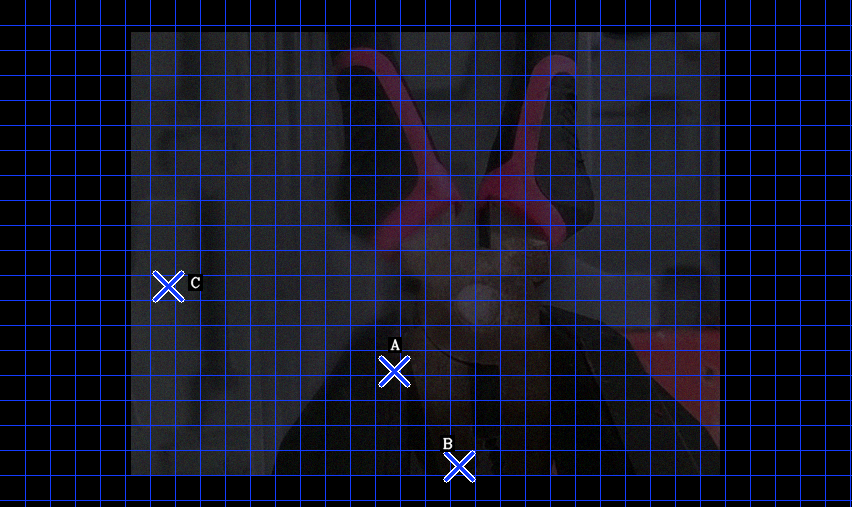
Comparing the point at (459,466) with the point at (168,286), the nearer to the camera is the point at (459,466).
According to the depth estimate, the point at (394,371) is eight centimetres from the camera.
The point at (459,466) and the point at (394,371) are two centimetres apart.
